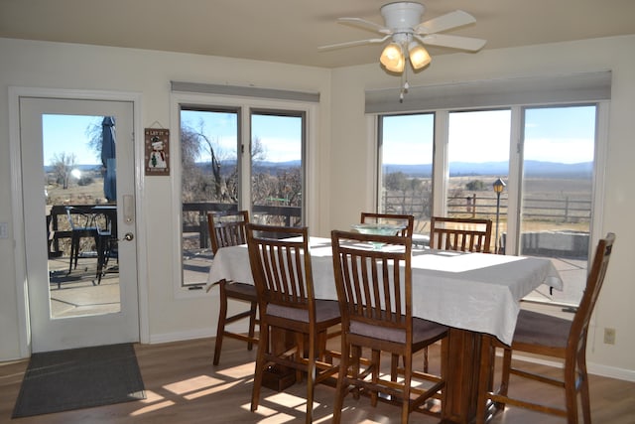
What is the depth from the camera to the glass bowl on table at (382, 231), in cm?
322.1
